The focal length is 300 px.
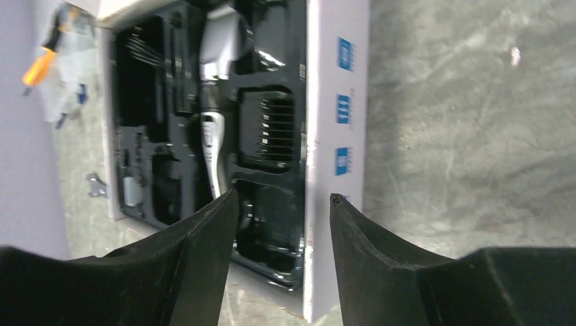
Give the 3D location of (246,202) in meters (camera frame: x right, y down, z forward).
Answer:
(-0.033, 0.029, 0.206)

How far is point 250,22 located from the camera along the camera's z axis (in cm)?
19.2

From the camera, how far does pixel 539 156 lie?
0.458 ft

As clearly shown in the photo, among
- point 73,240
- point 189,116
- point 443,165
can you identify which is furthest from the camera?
point 73,240

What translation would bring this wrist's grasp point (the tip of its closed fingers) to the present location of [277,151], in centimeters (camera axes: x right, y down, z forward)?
(-0.4, -2.5, 2.9)

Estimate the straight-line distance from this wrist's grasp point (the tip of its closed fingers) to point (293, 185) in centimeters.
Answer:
2.0

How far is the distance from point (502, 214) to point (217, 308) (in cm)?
14.6

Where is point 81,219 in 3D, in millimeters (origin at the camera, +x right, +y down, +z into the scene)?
(-433, 117, 594)

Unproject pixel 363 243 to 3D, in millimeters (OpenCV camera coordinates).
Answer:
(20, 23, 83)

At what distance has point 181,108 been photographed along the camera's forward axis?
0.780 ft

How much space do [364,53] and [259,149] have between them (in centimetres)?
8.8

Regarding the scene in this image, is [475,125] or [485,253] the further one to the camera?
[475,125]

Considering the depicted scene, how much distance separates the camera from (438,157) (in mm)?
168

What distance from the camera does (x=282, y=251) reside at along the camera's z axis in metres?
0.19

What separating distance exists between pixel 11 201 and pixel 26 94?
0.24 metres

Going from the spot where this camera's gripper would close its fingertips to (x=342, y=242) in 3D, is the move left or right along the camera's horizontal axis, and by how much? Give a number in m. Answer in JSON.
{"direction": "right", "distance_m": 0.023}

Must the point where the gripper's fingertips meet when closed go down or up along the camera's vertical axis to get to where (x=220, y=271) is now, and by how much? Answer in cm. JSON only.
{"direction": "down", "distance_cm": 2.4}

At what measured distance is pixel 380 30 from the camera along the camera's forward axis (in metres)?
0.18

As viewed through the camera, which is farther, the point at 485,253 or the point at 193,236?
the point at 193,236

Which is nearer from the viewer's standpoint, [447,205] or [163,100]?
[447,205]

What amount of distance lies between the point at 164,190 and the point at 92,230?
0.40 metres

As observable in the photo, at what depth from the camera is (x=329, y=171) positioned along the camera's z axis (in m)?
0.16

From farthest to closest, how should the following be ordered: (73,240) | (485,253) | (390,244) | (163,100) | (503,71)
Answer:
(73,240) → (163,100) → (503,71) → (390,244) → (485,253)

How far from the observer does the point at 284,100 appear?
6.68 inches

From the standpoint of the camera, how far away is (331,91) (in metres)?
0.15

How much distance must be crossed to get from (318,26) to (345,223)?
95mm

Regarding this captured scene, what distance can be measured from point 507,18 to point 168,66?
8.96 inches
